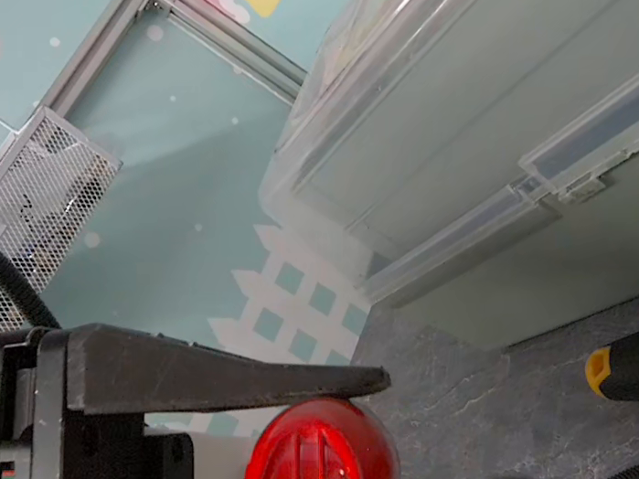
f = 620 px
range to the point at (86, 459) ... 15.9 cm.
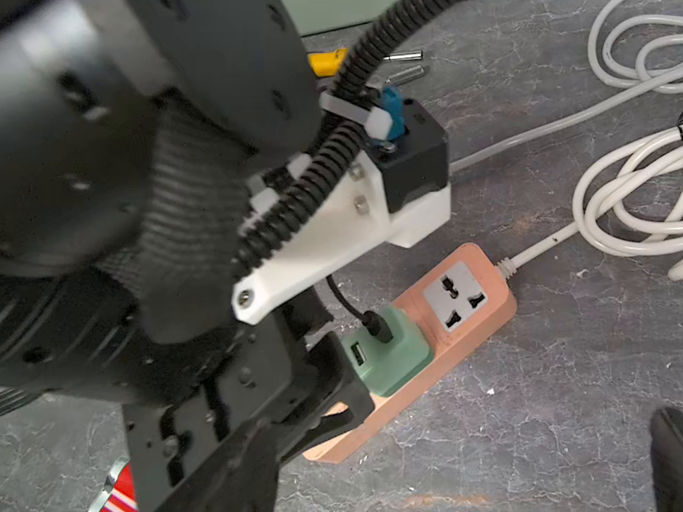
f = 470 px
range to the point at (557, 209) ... 32.3 cm.
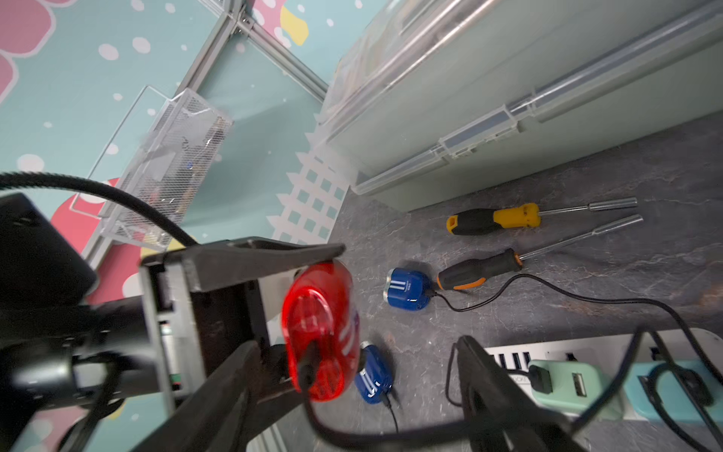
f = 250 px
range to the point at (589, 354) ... 19.7 cm.
